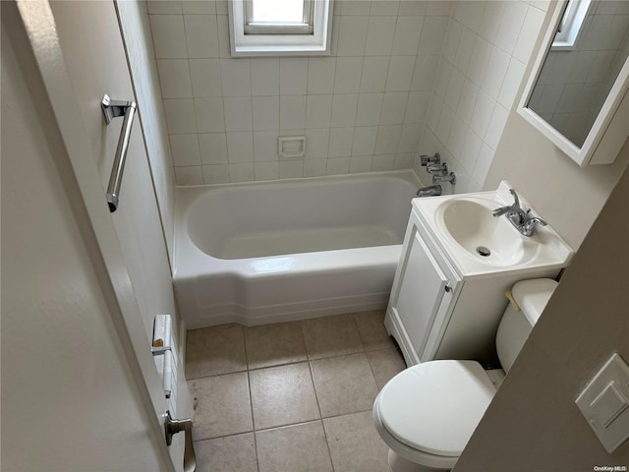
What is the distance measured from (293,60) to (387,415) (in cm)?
165

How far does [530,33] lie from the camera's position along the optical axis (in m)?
1.63

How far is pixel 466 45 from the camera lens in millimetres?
2074

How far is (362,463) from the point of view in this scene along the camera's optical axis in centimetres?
172

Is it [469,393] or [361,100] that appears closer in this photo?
[469,393]

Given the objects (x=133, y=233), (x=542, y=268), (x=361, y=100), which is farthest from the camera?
(x=361, y=100)

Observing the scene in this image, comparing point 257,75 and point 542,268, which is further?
point 257,75

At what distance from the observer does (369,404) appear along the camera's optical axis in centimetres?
190

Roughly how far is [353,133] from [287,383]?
138 cm

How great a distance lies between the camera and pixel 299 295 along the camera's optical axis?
7.02ft

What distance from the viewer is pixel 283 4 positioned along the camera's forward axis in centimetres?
218

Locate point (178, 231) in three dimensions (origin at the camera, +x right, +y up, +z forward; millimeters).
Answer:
(-669, 22, 2191)

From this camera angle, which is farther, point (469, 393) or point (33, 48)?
point (469, 393)

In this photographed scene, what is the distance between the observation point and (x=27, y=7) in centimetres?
42

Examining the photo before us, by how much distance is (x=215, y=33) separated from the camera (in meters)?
2.03

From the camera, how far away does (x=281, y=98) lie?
2.28m

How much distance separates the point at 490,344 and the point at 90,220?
63.9 inches

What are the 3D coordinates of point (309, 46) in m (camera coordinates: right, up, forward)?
(-0.03, 0.93, 2.19)

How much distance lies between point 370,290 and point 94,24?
5.34ft

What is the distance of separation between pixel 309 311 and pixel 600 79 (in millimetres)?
1509

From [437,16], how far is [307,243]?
138 cm

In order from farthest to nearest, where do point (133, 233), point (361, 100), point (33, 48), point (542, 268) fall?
point (361, 100)
point (542, 268)
point (133, 233)
point (33, 48)

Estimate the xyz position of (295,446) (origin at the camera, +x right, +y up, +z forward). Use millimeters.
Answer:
(-75, -827, 1748)
